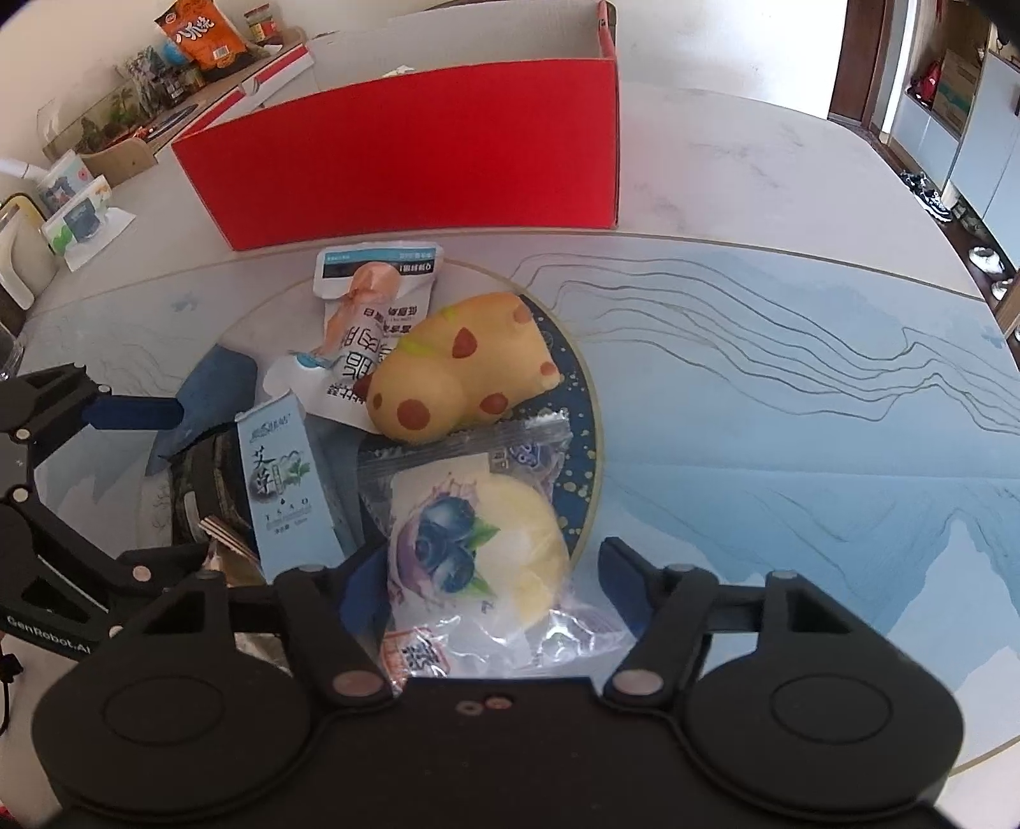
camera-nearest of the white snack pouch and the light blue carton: the light blue carton
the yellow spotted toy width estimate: 45 mm
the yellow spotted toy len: 71 mm
